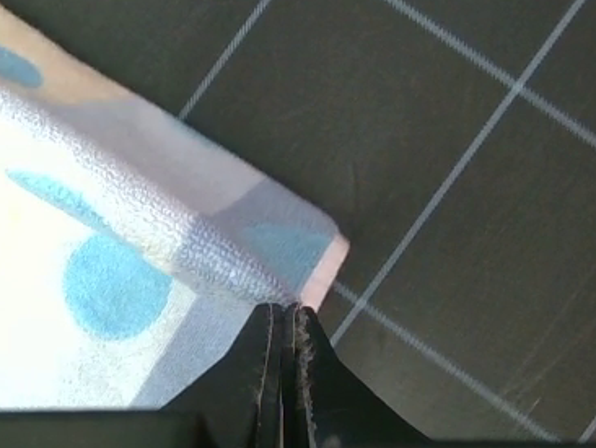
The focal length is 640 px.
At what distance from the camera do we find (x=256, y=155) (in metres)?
0.263

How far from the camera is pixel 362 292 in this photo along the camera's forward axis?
0.847 ft

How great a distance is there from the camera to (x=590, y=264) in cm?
25.6

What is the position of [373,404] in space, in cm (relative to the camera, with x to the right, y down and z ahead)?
(1.0, 2.5, 8.8)

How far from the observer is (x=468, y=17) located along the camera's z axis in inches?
10.36

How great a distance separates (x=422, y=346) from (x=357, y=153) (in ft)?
0.270

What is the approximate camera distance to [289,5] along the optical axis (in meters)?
0.266

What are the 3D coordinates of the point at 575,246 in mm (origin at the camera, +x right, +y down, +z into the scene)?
(112, 9, 256)

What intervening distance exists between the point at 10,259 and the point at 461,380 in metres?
0.188

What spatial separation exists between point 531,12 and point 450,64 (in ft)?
0.129

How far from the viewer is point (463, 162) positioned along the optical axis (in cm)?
26.0

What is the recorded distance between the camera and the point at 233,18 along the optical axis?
26.7cm

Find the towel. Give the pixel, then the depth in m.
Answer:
(0, 233), 0.256 m

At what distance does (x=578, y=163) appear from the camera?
258 mm
